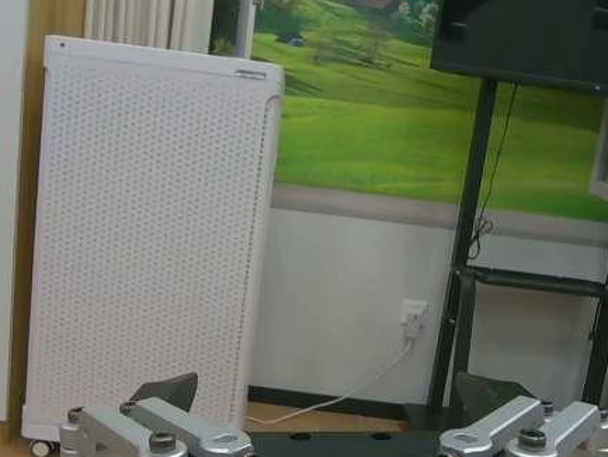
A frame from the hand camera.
Input: Estimate depth: the point at (386, 168). In m, please. Roughly is fine. Number only.
Output: 1.8
Input: Estimate depth: the appliance @ (150, 242). In m, please. Roughly is fine. Number only.
Output: 1.3
Input: Estimate depth: the point at (14, 229). In m, please. Roughly is fine. Number only.
Output: 1.4
Input: Estimate depth: the point at (573, 106). In m, please. Roughly is fine. Number only.
Output: 1.8
Input: Estimate depth: the point at (447, 135). In m, please. Roughly is fine. Number only.
Output: 1.8
